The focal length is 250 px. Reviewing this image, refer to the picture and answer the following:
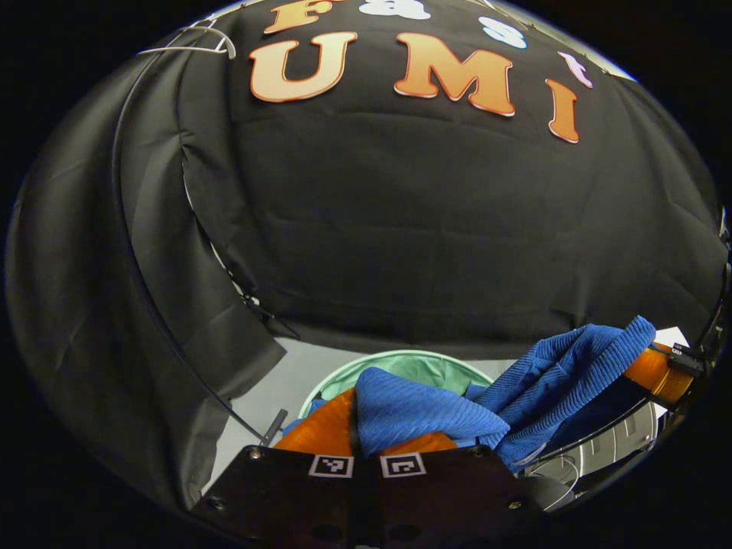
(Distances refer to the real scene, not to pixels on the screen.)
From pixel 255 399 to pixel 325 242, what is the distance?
62.9 centimetres

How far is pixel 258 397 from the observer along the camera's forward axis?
65.6 cm

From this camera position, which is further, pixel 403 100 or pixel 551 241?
pixel 551 241

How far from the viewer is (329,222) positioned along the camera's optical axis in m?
0.68

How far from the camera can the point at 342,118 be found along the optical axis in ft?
1.65

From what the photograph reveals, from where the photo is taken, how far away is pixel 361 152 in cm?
56.0

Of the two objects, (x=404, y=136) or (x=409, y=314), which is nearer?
(x=404, y=136)

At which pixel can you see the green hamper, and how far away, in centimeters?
(406,367), 42.5 centimeters

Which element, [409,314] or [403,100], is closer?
[403,100]

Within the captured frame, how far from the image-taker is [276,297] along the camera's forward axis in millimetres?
866

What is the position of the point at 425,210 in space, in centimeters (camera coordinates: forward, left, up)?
(64.3, -16.4, 20.2)

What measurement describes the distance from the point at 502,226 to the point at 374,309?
53.6 centimetres

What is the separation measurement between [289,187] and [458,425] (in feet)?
2.30

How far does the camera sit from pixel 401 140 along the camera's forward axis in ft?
1.75

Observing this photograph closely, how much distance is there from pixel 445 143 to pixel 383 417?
668 mm

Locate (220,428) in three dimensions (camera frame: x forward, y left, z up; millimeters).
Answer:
(516, 462, -550)

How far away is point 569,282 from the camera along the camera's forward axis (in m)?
0.64

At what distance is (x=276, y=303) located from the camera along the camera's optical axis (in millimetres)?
879
